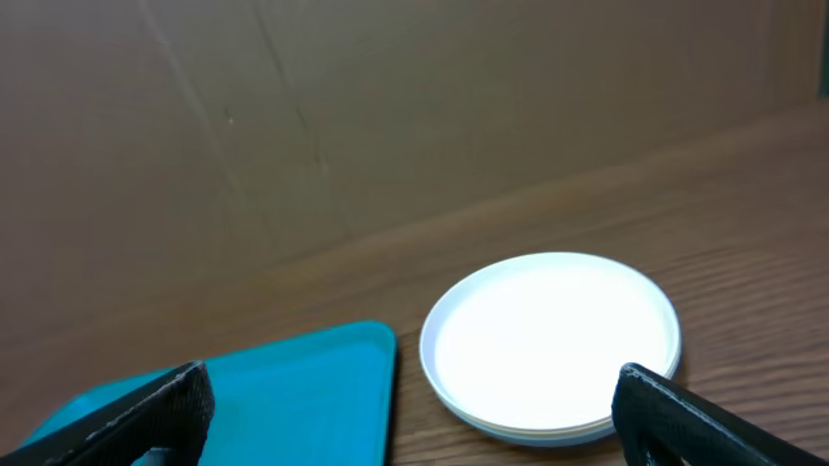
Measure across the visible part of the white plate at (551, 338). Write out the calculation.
Physical size: about 17.9 cm
Edge pixels: (420, 350), (680, 350)
Size in pixels = 680 - 420 = 260 px
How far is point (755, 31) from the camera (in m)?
0.52
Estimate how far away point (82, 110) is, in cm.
59.4
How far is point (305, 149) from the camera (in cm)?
60.7
